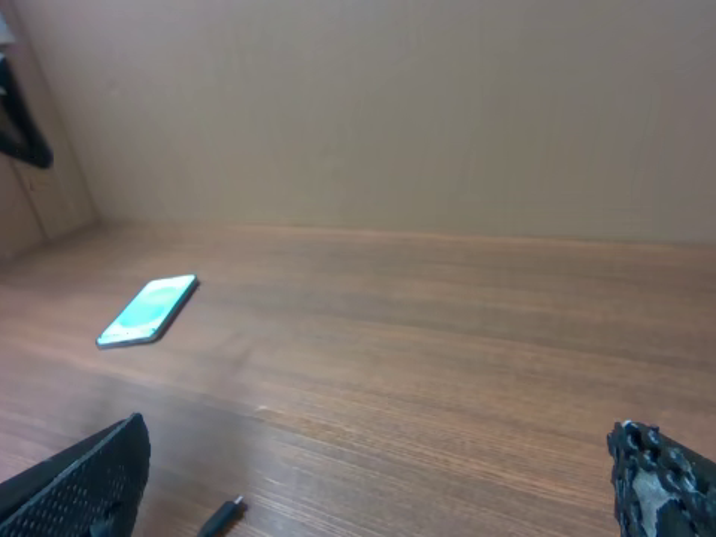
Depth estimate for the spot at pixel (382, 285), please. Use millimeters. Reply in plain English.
It's 556 mm away.
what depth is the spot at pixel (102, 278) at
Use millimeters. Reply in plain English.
Around 713 mm.
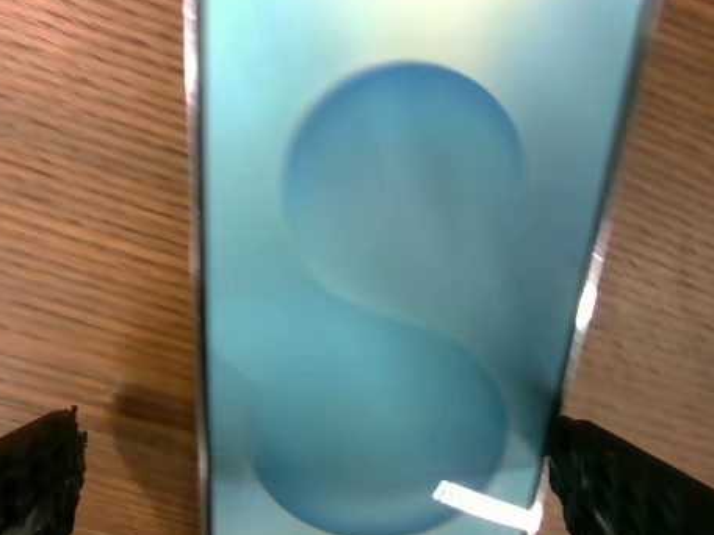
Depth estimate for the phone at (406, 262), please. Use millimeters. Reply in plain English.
It's 89 mm away.
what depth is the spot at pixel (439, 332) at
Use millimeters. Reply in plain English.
Around 93 mm.
